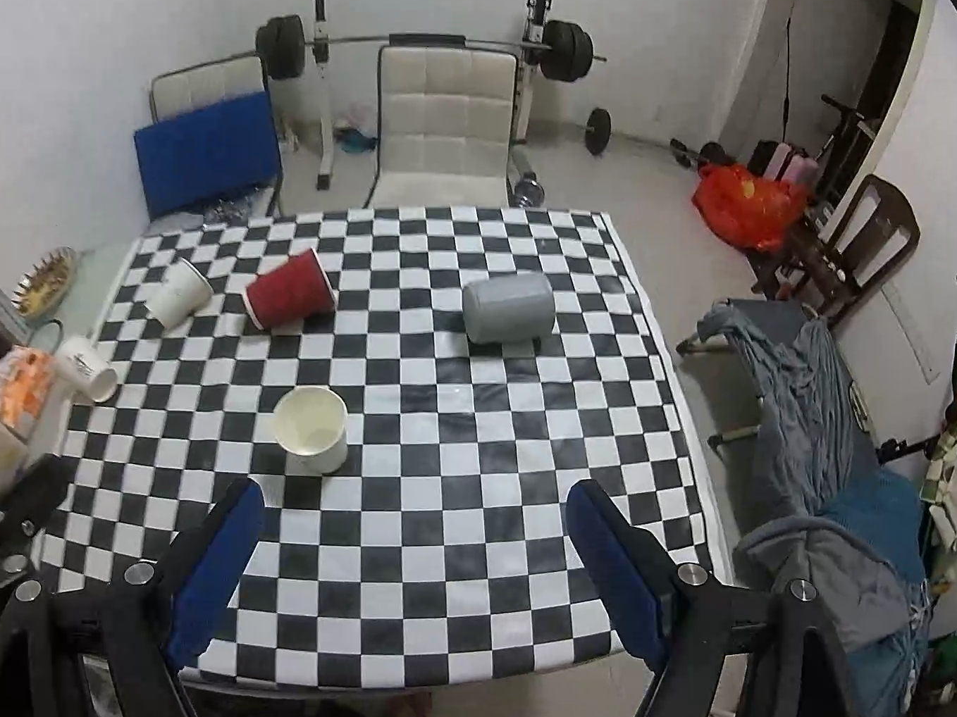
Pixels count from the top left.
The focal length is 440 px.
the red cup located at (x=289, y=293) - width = 72 mm
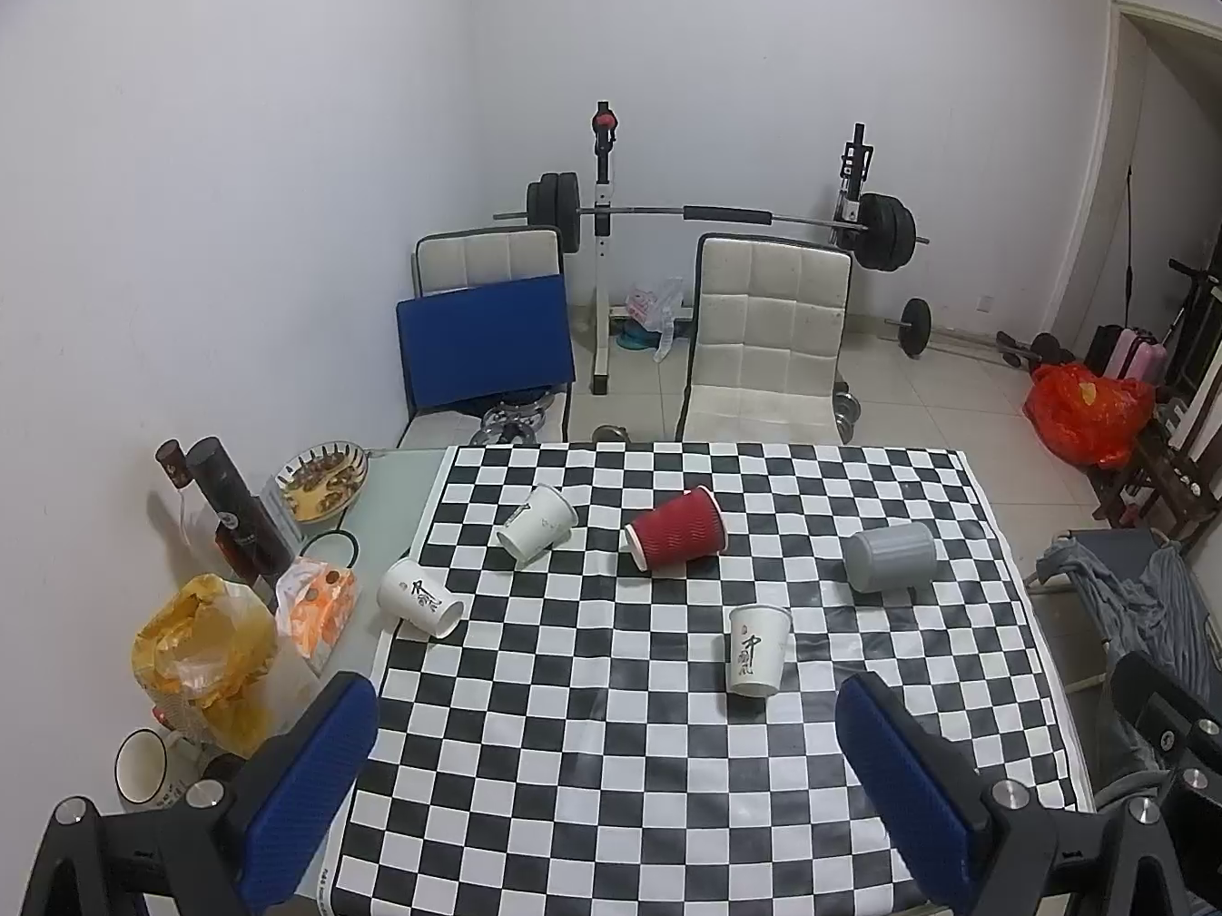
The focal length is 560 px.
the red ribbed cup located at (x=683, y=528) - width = 76 mm
